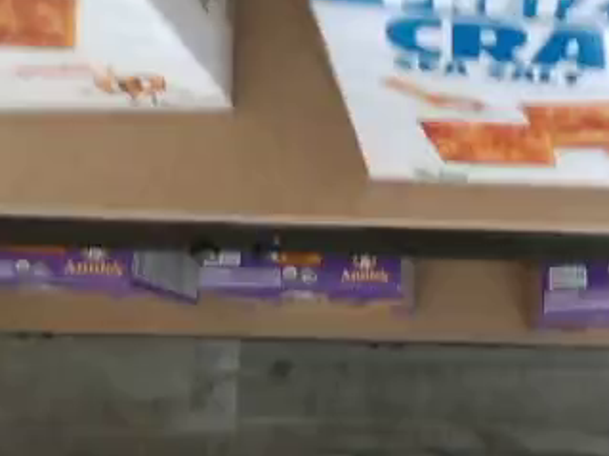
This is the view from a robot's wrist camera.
> Would you say the spot at (409, 285) is behind the spot at (520, 111), depth-wise, from the camera's view? Yes or no?
yes
> What's the camera depth reading for the spot at (451, 393)?
about 100.4 cm
> Which is nearer in depth, the spot at (161, 403) or the spot at (205, 14)?
the spot at (205, 14)
> which is nearer, the spot at (356, 308) or the spot at (504, 113)
the spot at (504, 113)
